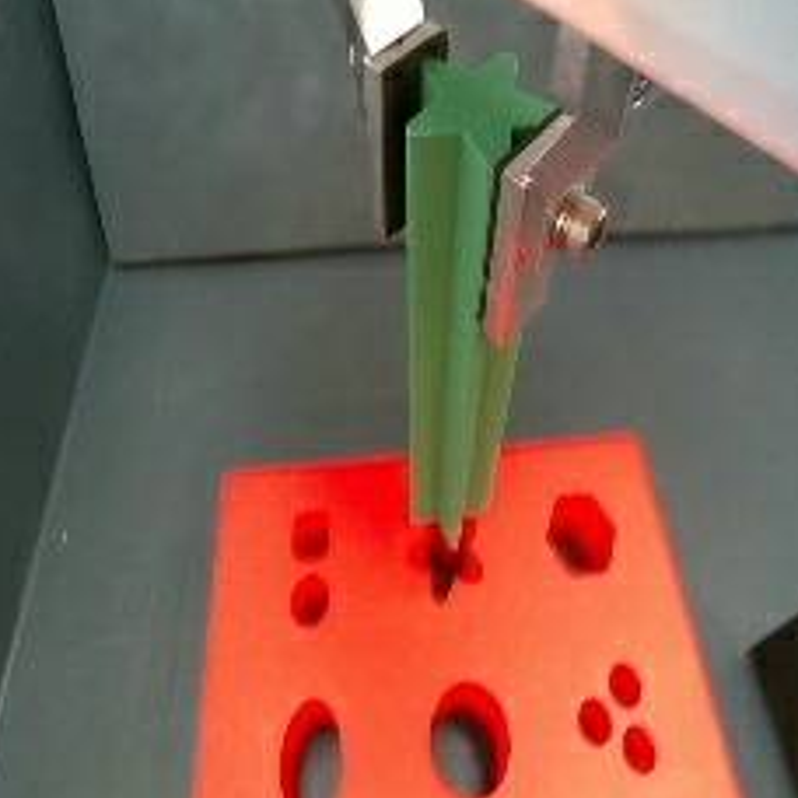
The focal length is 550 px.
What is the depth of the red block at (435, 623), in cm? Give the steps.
Actual size ≈ 23.0 cm
Opposite edges: (211, 623), (691, 623)
Size in the image = 691 - 211 = 480 px
Depth = focal length * actual size / size in the image = 550 * 23.0 / 480 = 26.4 cm
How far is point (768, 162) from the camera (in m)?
0.44
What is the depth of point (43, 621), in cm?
30.1
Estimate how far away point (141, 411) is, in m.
0.36
